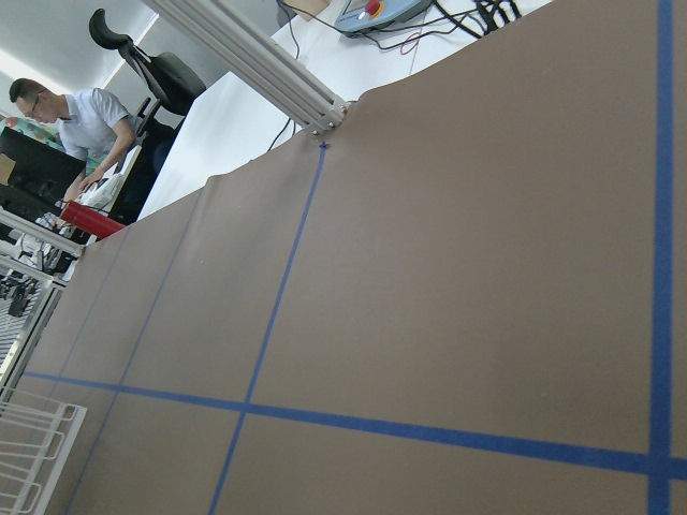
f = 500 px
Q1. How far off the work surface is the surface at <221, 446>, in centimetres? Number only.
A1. 0.0

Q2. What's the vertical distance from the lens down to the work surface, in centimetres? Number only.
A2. 29.7

